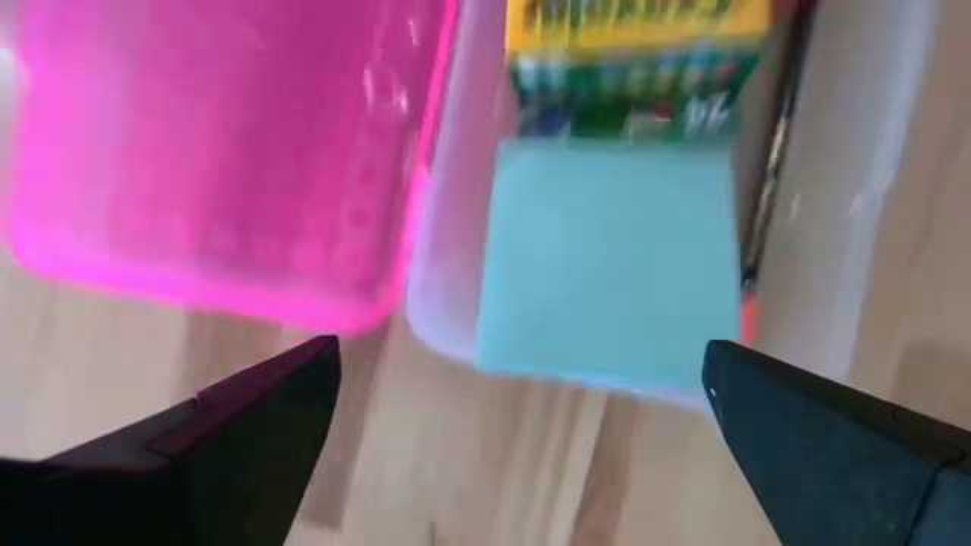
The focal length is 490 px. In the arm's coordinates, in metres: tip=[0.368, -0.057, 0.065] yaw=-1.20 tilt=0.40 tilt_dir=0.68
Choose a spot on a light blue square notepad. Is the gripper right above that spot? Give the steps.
Light blue square notepad: pixel (612, 296)
Where the gripper would land: (540, 347)
Offset right in the picture: about 0.021 m
Offset up in the picture: about 0.015 m
Picture right, in the arm's axes = (cos(yaw), sin(yaw)) = (cos(-1.20), sin(-1.20)) = (0.362, -0.932)
Picture up, in the arm's axes = (-sin(yaw), cos(yaw)) = (0.932, 0.362)
Move = offset right * picture right + offset up * picture up = 0.021 * (0.362, -0.932) + 0.015 * (0.932, 0.362) = (0.022, -0.014) m
New position = tip + move = (0.368, -0.057) + (0.022, -0.014) = (0.390, -0.071) m
Length of the move = sqrt(0.022^2 + (-0.014)^2) = 0.026 m
Lined up (within 0.02 m)? 0.026 >= 0.02, so no
